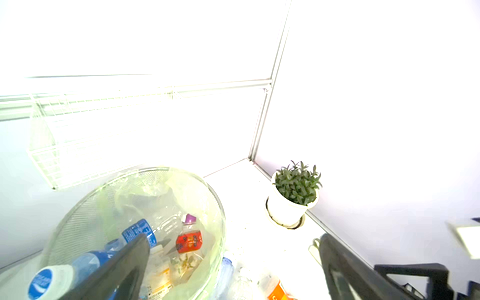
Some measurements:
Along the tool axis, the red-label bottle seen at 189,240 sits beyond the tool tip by 182 mm.
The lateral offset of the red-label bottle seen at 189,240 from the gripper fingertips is 97 mm to the left.
